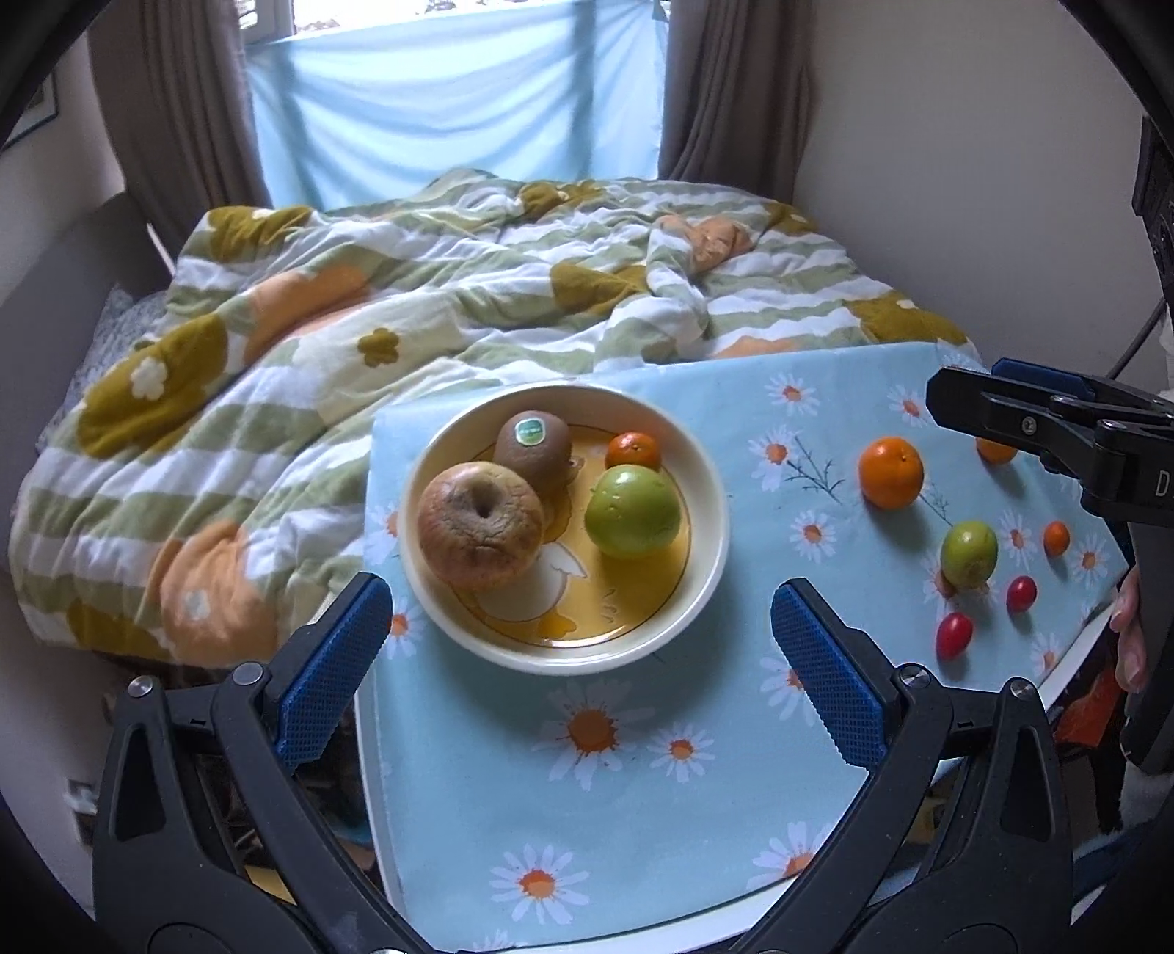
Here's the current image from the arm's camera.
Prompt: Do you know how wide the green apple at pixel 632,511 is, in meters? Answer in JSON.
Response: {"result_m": 0.056}

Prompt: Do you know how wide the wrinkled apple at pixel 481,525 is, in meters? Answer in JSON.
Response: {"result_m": 0.067}

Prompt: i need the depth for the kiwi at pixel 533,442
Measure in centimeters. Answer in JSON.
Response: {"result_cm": 28.0}

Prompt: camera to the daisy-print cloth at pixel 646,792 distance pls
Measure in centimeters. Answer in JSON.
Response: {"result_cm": 19.0}

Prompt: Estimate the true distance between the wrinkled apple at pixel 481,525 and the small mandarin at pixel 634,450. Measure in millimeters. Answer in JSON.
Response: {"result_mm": 111}

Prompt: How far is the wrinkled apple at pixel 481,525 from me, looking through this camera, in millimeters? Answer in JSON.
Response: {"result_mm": 220}

